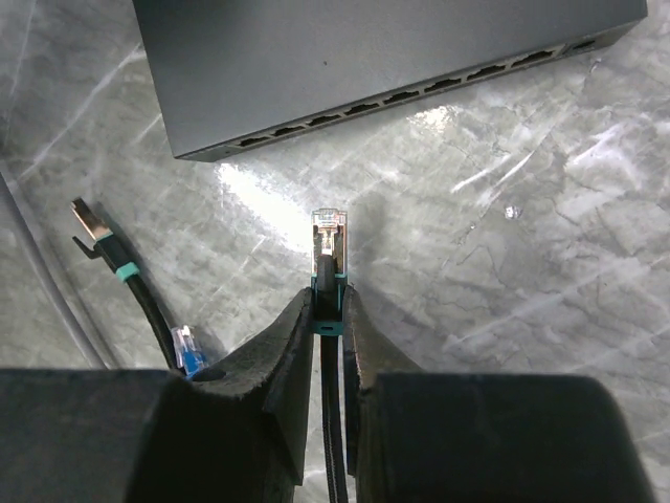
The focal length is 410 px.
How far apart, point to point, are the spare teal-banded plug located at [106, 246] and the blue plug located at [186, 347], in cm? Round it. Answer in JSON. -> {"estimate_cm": 6}
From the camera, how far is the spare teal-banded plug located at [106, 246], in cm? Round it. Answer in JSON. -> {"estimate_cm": 19}
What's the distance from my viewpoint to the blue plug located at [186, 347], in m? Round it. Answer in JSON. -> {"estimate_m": 0.18}
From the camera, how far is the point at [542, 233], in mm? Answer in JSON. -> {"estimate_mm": 151}
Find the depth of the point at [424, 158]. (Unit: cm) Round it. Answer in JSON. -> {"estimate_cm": 16}
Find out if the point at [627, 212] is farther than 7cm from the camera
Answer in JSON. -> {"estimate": true}
